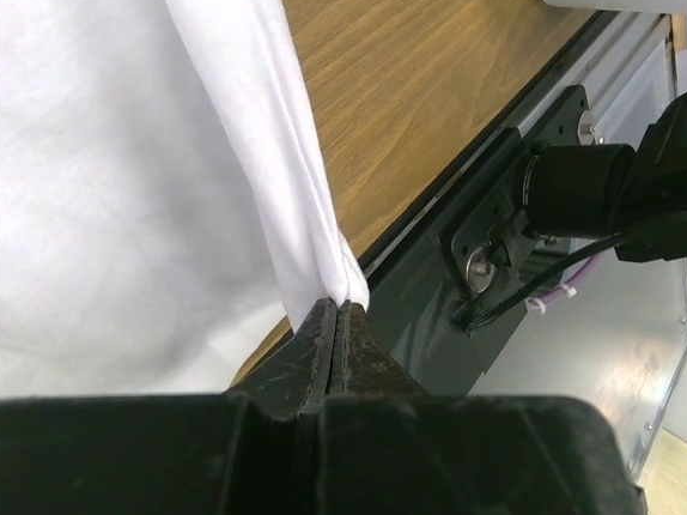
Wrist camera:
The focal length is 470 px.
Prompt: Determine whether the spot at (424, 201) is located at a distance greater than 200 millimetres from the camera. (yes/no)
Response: yes

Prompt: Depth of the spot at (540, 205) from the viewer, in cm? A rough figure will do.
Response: Depth: 31 centimetres.

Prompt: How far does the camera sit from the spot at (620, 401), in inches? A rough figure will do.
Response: It's roughly 22 inches from the lens.

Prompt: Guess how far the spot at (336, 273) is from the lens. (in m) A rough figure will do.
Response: That's 0.15 metres.

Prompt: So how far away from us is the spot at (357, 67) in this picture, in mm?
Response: Estimated at 222 millimetres.

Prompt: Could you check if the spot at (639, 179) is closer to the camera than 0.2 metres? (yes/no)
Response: no

